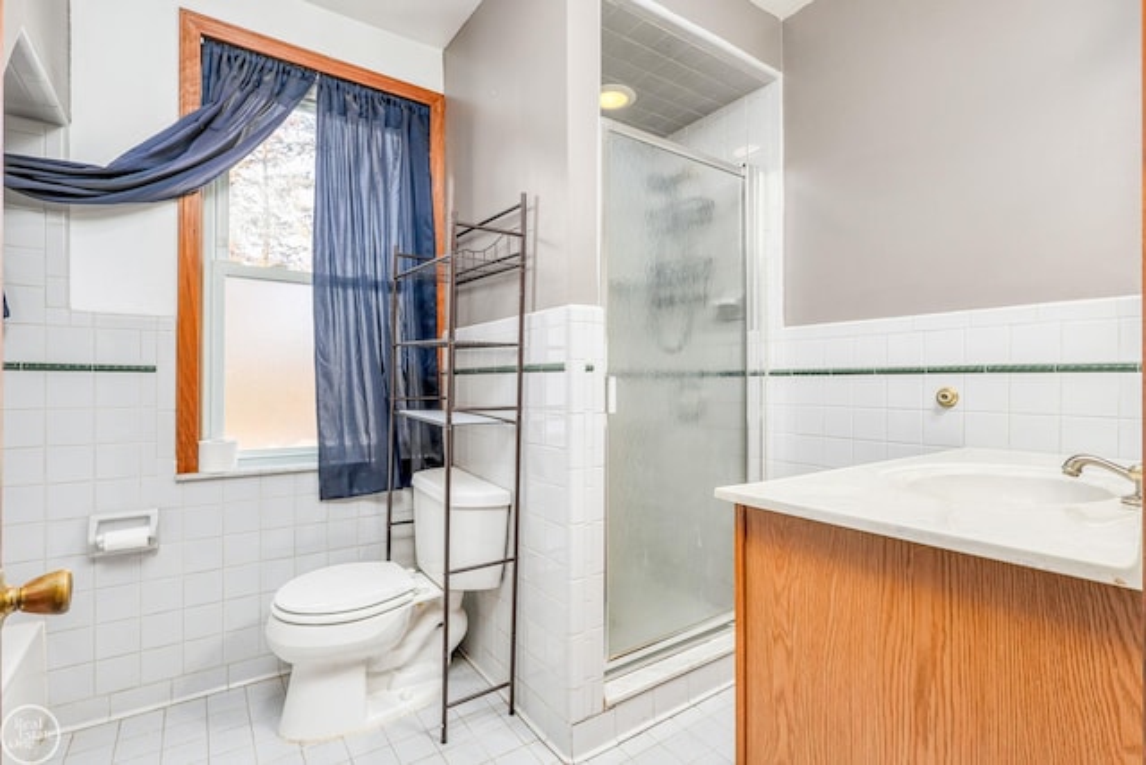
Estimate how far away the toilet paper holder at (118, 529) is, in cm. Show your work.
Endpoints: (86, 537), (157, 529)
True span ≈ 21.3 cm
Span in pixels = √((157 - 86)² + (537 - 529)²) = 71 px
Focal length ≈ 560 px
Depth = focal length × true span / span in pixels = 560 × 21.3 / 71 = 168.0 cm
